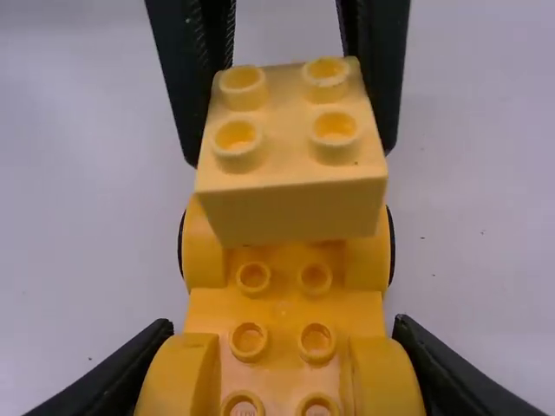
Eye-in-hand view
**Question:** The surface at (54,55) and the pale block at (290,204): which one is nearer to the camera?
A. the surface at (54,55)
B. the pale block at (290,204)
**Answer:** B

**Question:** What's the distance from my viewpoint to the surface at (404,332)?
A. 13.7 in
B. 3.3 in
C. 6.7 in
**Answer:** B

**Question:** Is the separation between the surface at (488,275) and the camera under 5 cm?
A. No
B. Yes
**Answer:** A

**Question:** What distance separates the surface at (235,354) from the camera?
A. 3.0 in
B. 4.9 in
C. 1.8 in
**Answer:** A

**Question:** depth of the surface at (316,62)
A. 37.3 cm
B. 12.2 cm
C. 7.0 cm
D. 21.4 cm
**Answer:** C

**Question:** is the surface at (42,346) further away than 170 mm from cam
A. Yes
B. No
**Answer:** B

